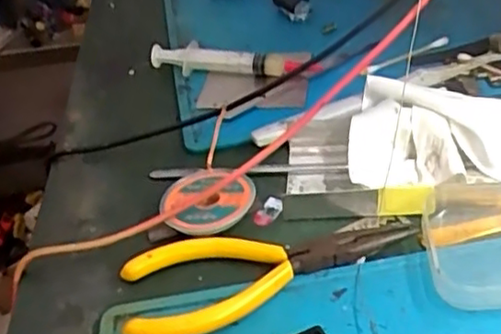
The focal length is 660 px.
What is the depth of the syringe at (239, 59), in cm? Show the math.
Endpoints: (149, 59), (308, 60)
True size ≈ 10.3 cm
Size in pixels = √((308 - 149)² + (60 - 59)²) = 159 px
Depth = focal length · true size / size in pixels = 660 · 10.3 / 159 = 42.8 cm
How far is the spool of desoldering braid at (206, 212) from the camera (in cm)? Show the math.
Endpoints: (164, 222), (254, 183)
True size ≈ 4.8 cm
Size in pixels = √((254 - 164)² + (222 - 183)²) = 98 px
Depth = focal length · true size / size in pixels = 660 · 4.8 / 98 = 32.3 cm
